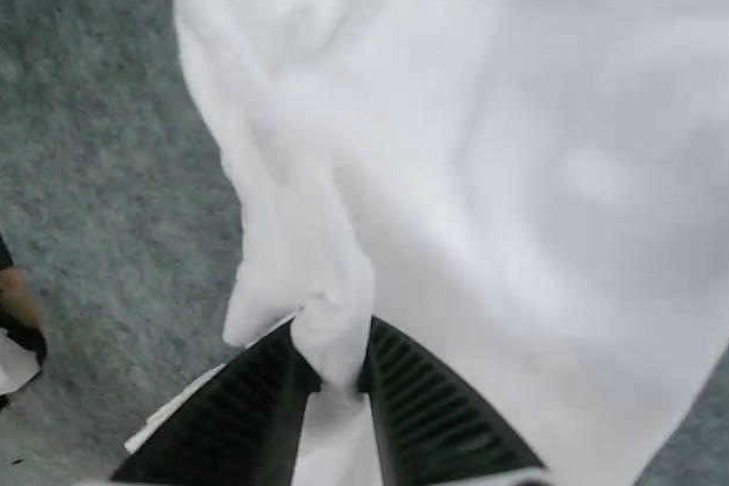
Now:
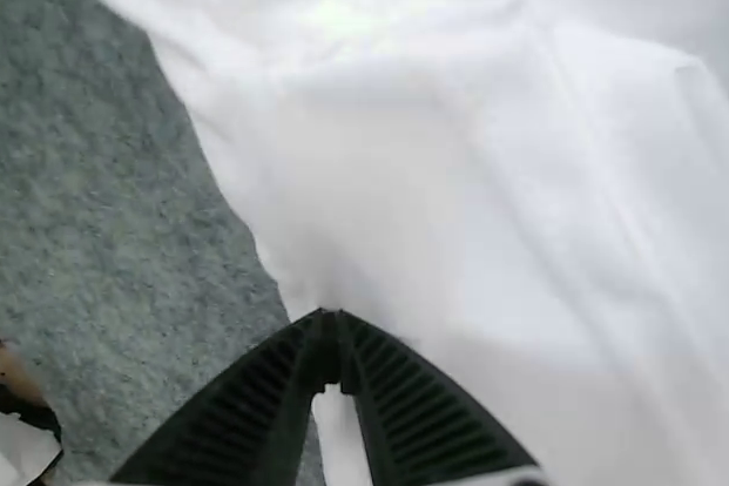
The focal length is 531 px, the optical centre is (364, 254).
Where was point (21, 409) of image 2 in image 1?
[11, 326]
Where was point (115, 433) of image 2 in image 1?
[97, 370]
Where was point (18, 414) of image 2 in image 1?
[6, 331]
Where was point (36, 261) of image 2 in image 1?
[77, 211]
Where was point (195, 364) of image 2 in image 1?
[195, 333]
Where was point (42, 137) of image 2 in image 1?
[123, 116]
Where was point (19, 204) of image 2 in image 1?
[78, 161]
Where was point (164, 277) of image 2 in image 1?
[194, 258]
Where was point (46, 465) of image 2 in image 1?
[24, 381]
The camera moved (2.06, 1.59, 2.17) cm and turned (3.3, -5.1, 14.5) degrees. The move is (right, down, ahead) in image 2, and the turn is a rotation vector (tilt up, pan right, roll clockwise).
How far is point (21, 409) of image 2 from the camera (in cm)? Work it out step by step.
Same point in image 1: (11, 326)
Lens distortion: small
Without the rotation = (11, 326) rotated by (-3.3, 5.1, -14.5) degrees = (102, 430)
Disparity in x = 102 - 21 = 81 px
Pixels from centre = 102 - 364 = -262 px
Depth = (focal length × move right - pixels from centre × move ahead) / disparity = (531 × 2.06 - (-262) × 2.17) / 81 = (1093.86 - (-568.54)) / 81 = 1662.4 / 81 = 20.5 cm
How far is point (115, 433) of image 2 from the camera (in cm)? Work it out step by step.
Same point in image 1: (97, 370)
Lens distortion: small
Without the rotation = (97, 370) rotated by (-3.3, 5.1, -14.5) degrees = (189, 454)
Disparity in x = 189 - 115 = 74 px
Pixels from centre = 189 - 364 = -175 px
Depth = (focal length × move right - pixels from centre × move ahead) / disparity = (531 × 2.06 - (-175) × 2.17) / 74 = (1093.86 - (-379.75)) / 74 = 1473.61 / 74 = 19.9 cm
